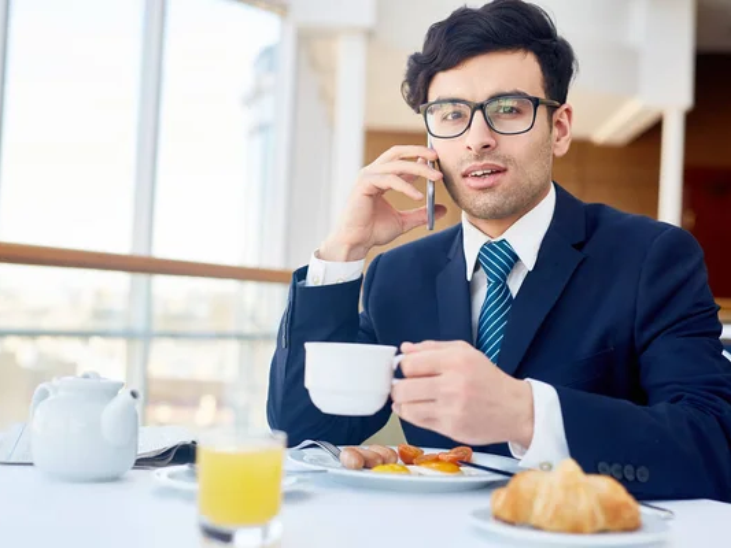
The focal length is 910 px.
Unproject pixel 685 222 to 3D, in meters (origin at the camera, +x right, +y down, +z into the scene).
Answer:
(3.29, -0.53, 9.39)

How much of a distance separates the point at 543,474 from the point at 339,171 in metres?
5.46

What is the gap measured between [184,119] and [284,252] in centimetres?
111

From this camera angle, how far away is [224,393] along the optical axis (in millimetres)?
3611

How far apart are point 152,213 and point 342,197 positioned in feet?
4.28

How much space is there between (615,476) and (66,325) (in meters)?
2.18

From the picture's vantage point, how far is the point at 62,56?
471cm

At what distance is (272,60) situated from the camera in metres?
6.16

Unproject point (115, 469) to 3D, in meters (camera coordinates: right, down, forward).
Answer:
(-0.25, 0.20, 0.91)

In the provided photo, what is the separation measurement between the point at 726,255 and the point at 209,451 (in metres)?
9.58

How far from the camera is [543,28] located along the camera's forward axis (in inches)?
59.0

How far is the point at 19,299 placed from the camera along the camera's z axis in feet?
8.44

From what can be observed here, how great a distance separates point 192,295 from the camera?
3.49 meters

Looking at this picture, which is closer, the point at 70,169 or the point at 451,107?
the point at 451,107

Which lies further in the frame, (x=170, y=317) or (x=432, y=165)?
(x=170, y=317)

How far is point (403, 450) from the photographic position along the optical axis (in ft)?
3.40

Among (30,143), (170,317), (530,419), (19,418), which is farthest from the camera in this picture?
(30,143)

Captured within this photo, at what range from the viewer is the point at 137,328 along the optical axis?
3.03 meters

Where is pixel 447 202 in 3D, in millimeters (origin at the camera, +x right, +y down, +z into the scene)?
(861, -754, 9506)

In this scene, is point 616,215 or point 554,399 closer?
point 554,399

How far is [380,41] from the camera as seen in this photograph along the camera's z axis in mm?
6233

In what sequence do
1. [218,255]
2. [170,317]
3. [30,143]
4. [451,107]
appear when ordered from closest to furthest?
[451,107] < [170,317] < [30,143] < [218,255]

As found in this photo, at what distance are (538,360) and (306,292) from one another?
13.7 inches
